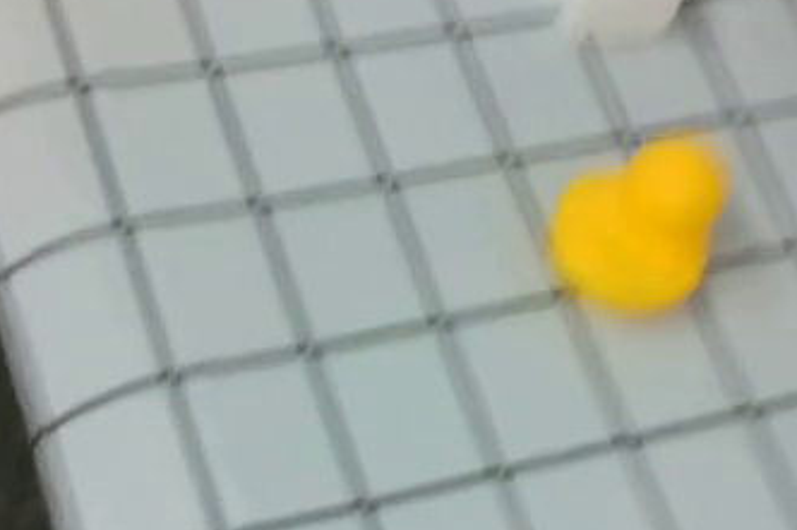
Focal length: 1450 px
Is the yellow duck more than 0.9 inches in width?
yes

